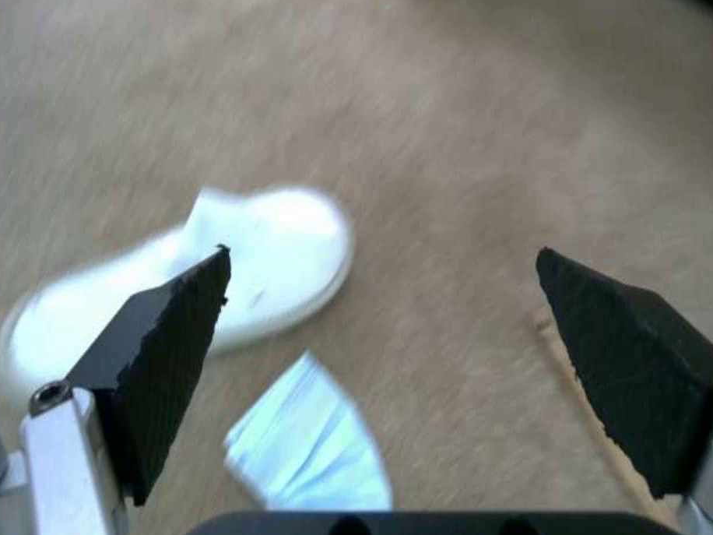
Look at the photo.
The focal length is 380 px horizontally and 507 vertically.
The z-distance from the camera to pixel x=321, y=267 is 12 inches.
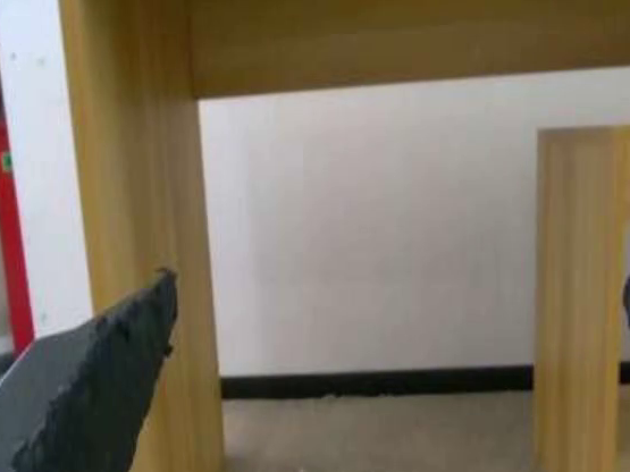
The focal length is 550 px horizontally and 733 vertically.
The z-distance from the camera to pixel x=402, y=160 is 50 inches.
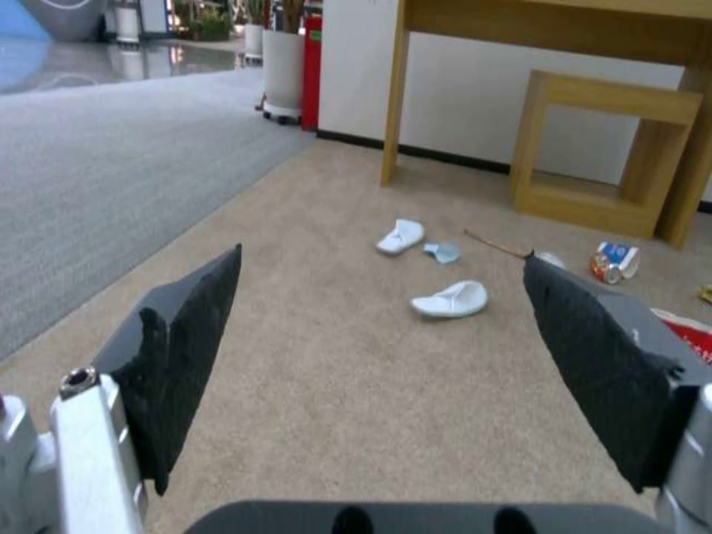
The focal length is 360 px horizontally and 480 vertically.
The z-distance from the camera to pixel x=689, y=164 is 59 inches.
